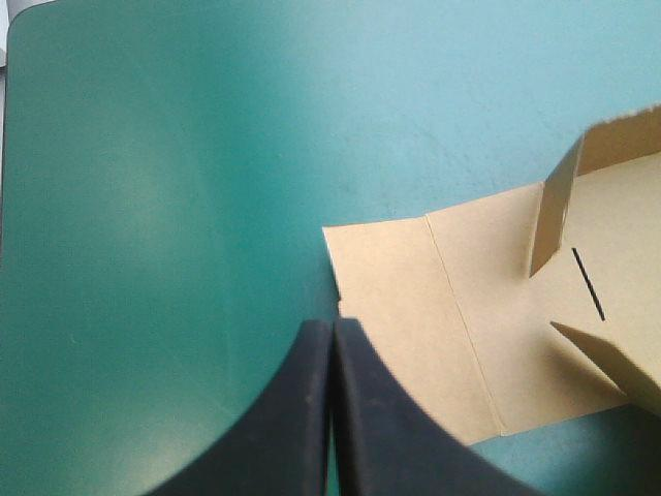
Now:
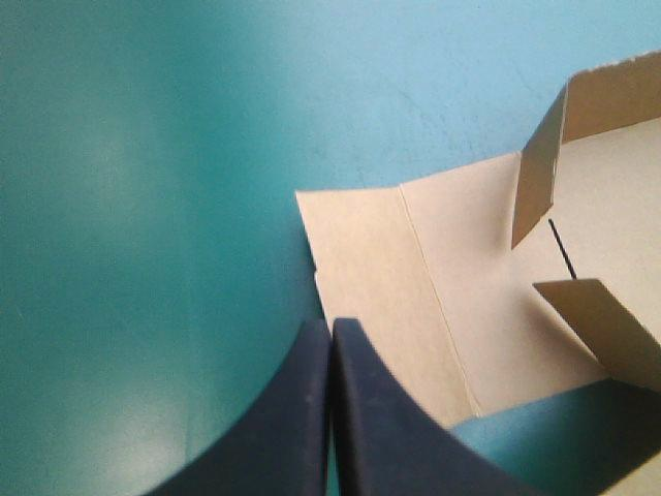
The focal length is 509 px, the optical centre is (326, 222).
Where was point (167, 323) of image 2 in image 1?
[206, 350]
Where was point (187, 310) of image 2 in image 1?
[225, 338]
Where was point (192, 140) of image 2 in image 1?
[232, 179]
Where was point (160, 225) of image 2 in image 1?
[201, 258]
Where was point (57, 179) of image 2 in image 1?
[110, 216]
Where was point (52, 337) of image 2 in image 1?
[102, 361]
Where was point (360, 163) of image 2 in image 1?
[387, 200]
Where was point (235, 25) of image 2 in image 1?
[272, 74]
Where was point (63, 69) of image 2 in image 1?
[118, 117]
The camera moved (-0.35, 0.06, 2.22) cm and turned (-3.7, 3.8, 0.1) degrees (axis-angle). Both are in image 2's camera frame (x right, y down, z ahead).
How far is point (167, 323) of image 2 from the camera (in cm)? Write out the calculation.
Same point in image 1: (206, 350)
Lens distortion: small
With the camera's turn undone = (206, 350) rotated by (3.7, -3.8, -0.1) degrees = (172, 318)
Disparity in x = 172 - 167 = 5 px, too small to triangulate
Depth by eye ≈ 32.9 cm
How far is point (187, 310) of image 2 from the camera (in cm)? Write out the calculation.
Same point in image 1: (225, 338)
Lens distortion: small
With the camera's turn undone = (225, 338) rotated by (3.7, -3.8, -0.1) degrees = (191, 306)
Disparity in x = 191 - 187 = 4 px, too small to triangulate
Depth by eye ≈ 33.1 cm
